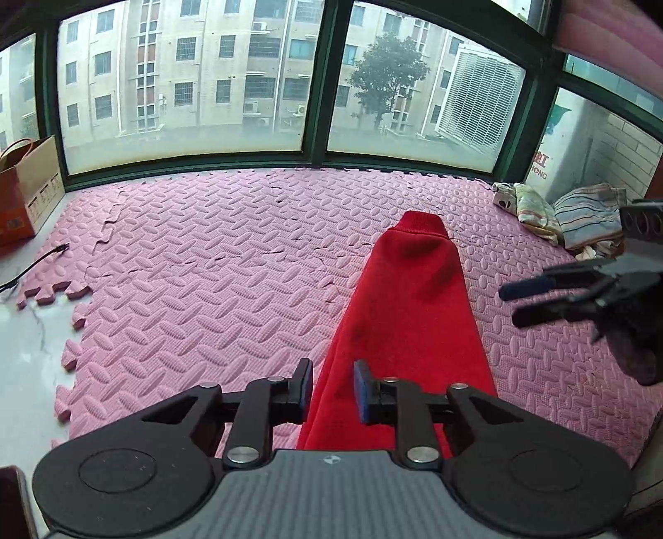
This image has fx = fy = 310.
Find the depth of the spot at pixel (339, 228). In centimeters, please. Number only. 44.1
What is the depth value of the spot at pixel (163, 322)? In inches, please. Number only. 10.6
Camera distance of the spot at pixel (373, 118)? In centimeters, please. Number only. 63.2
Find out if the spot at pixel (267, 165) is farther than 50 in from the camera no
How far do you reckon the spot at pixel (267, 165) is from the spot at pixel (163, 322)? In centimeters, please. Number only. 43.8
